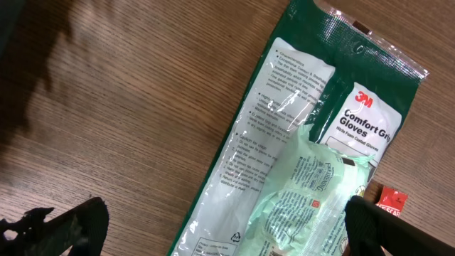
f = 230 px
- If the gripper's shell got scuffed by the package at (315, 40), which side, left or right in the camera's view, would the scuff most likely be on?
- right
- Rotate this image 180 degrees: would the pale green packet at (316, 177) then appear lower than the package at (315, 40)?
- no
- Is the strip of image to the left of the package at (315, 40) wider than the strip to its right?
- yes
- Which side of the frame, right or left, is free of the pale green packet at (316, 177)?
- left
